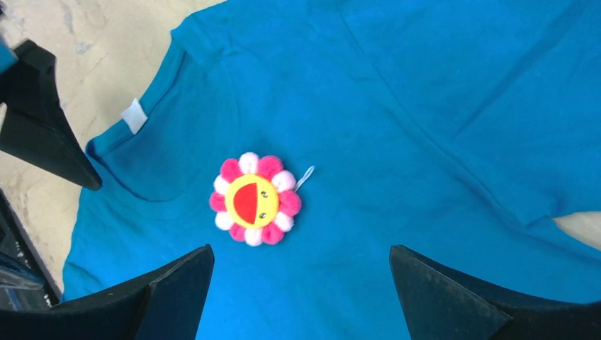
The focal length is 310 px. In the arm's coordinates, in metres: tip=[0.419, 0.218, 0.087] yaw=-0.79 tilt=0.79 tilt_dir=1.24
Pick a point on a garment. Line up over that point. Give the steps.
Garment: pixel (424, 95)
Going straight down, the gripper lands at: (345, 220)
Error right in the image ≈ 0.051 m
Error up in the image ≈ 0.082 m
Image right, in the arm's axes = (cos(yaw), sin(yaw)) = (cos(-0.79), sin(-0.79)) = (0.704, -0.710)
Image up, in the arm's axes = (-sin(yaw), cos(yaw)) = (0.710, 0.704)
Move = error right × image right + error up × image up = 0.051 × (0.704, -0.710) + 0.082 × (0.710, 0.704) = (0.094, 0.022) m
Goal = tip + move = (0.419, 0.218) + (0.094, 0.022) = (0.513, 0.240) m
Length of the move = √(0.094² + 0.022²) = 0.097 m
Lined up to begin with (within 0.02 m)? 0.097 ≥ 0.02, so no
